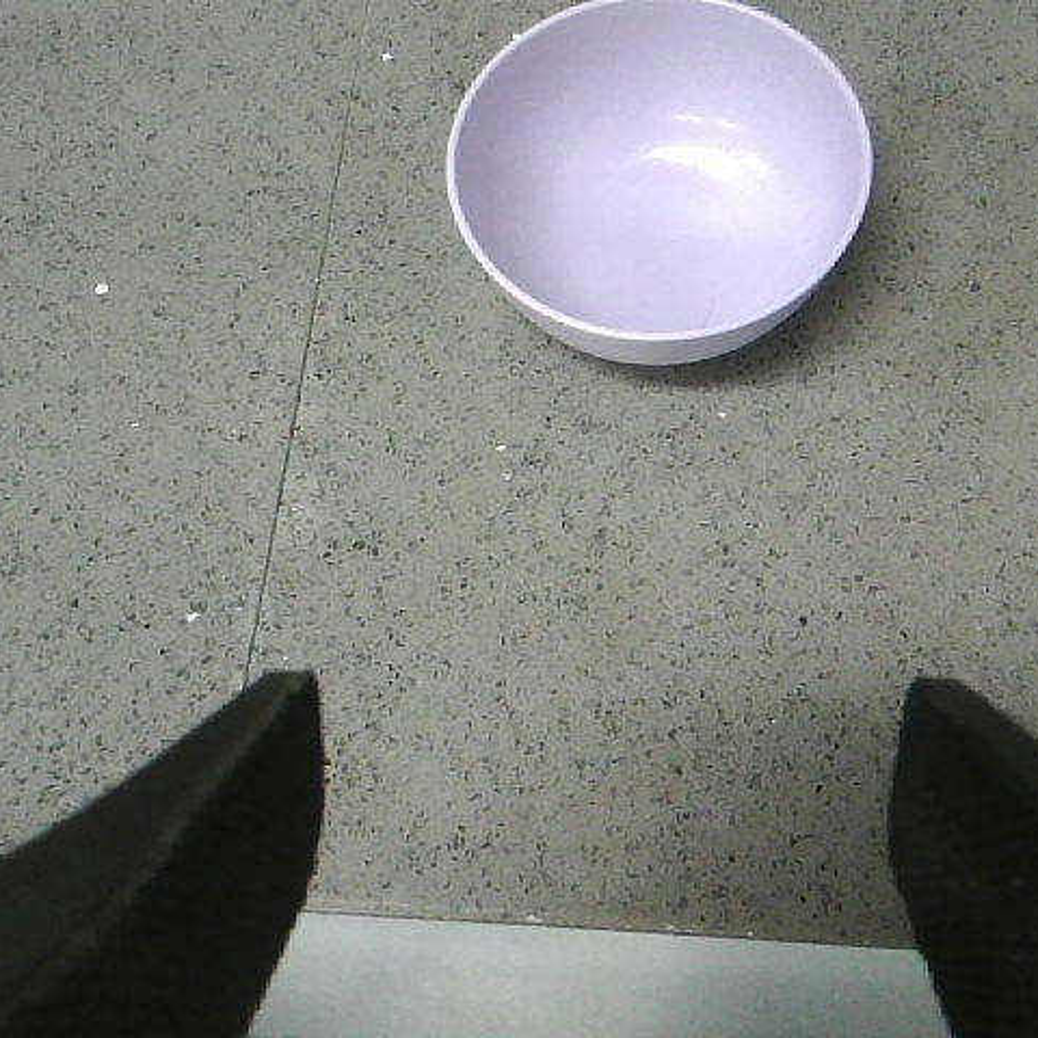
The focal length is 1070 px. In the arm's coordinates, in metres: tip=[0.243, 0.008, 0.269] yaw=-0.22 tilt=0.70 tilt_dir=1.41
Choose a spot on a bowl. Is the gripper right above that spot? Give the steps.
Bowl: pixel (658, 161)
Going straight down, the gripper lands at: (644, 816)
Gap right in the picture ≈ 0.005 m
Gap up in the picture ≈ 0.226 m
Picture right, in the arm's axes = (cos(yaw), sin(yaw)) = (cos(-0.22), sin(-0.22)) = (0.976, -0.218)
Picture up, in the arm's axes = (-sin(yaw), cos(yaw)) = (0.218, 0.976)
Move = gap right × picture right + gap up × picture up = 0.005 × (0.976, -0.218) + 0.226 × (0.218, 0.976) = (0.054, 0.219) m
Goal = tip + move = (0.243, 0.008) + (0.054, 0.219) = (0.297, 0.227) m
Length of the move = √(0.054² + 0.219²) = 0.226 m
Lined up (within 0.02 m)? 0.226 ≥ 0.02, so no
